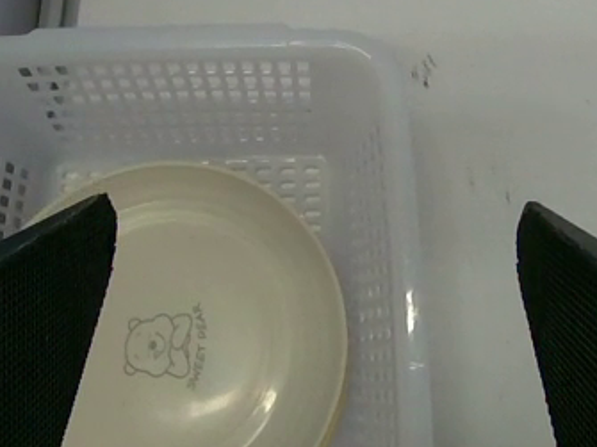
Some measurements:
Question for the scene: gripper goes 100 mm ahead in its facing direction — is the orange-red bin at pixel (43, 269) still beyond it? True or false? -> can't see any orange-red bin
